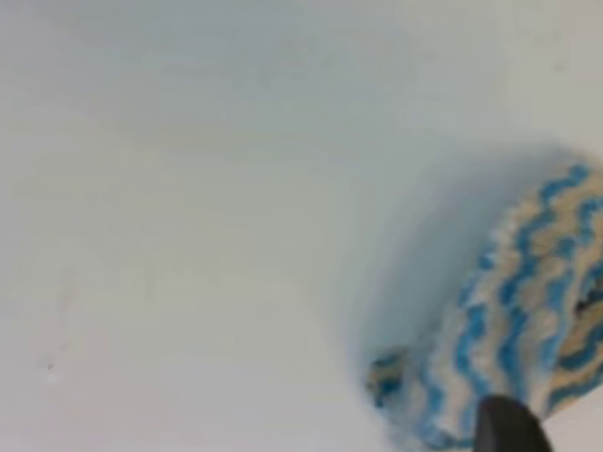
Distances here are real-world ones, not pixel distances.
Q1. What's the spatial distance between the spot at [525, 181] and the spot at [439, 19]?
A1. 72mm.

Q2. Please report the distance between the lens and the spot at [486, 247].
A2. 253mm.

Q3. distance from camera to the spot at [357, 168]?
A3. 281mm.

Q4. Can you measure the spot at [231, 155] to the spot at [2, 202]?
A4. 103mm.

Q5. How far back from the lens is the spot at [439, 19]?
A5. 281mm.

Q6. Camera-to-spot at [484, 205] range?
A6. 270mm.

